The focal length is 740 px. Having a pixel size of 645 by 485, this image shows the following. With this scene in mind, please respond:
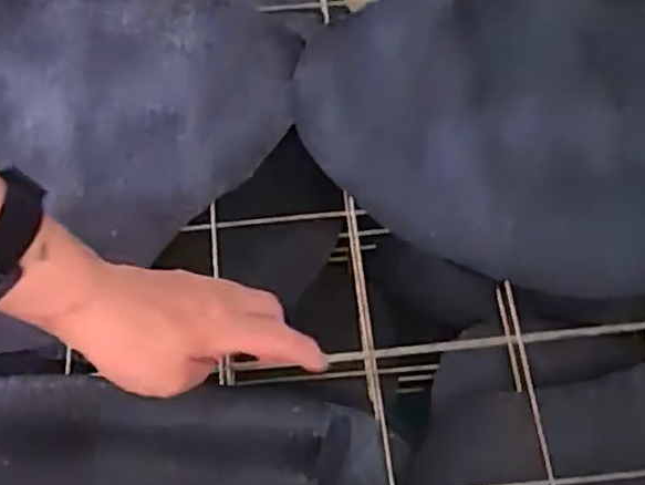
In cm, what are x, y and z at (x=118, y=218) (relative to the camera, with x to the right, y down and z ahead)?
(-14.5, -1.7, 52.3)

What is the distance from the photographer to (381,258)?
572mm

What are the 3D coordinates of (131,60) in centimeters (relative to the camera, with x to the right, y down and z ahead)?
(-15.3, -14.5, 59.0)

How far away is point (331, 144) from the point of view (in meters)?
0.552

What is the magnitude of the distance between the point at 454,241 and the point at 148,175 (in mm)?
225

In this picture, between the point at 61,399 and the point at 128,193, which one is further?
the point at 128,193

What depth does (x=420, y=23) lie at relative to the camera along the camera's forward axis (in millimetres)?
601

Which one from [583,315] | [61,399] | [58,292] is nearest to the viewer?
[58,292]

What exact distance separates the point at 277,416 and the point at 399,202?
177 millimetres

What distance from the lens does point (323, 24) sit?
606 mm

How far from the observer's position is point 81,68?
0.582 m

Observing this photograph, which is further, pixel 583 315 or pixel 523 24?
pixel 523 24

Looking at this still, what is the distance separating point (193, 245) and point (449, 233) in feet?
0.600

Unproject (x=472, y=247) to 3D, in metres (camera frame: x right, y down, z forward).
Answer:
(0.104, 0.003, 0.509)

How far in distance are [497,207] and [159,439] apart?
0.277 meters

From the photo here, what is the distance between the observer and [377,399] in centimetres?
50.2

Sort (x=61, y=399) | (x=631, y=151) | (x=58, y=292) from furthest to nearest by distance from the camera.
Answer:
(x=631, y=151) → (x=61, y=399) → (x=58, y=292)

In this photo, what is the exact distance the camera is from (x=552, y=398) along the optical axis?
0.506 meters

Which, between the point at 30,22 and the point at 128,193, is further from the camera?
the point at 30,22

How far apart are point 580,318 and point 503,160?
0.128m

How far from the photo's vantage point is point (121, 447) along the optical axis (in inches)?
17.75

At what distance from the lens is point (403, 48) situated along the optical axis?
592 millimetres

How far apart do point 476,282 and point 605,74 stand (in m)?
0.202
